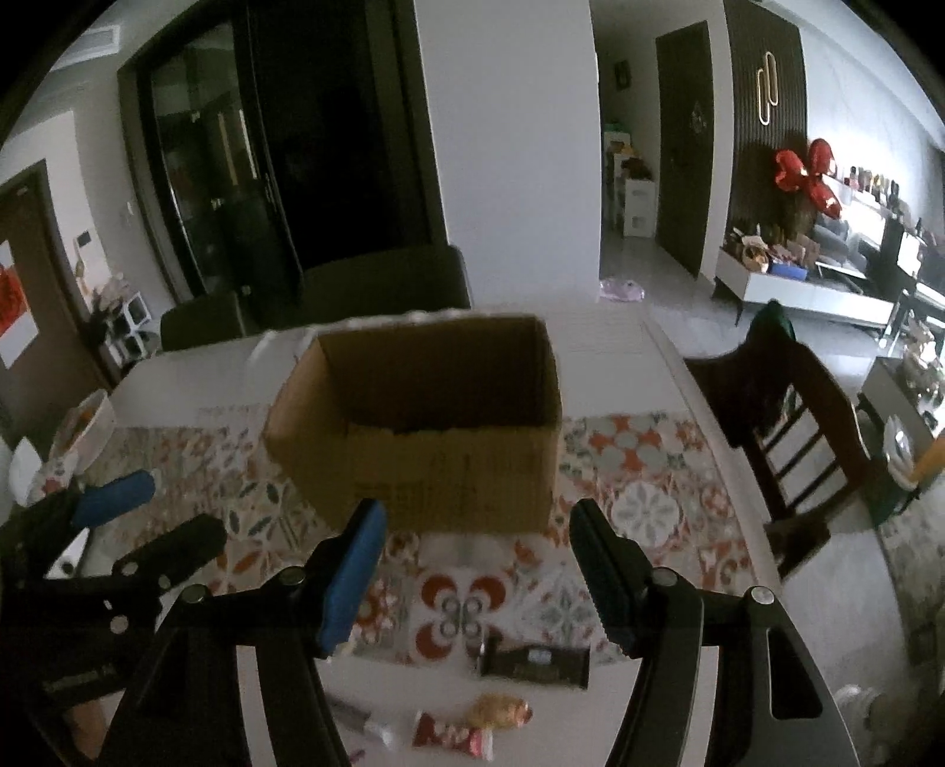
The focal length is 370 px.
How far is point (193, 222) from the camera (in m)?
1.236
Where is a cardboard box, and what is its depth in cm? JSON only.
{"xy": [342, 422], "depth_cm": 39.9}
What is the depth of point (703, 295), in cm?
211.4
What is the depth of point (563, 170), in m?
1.076
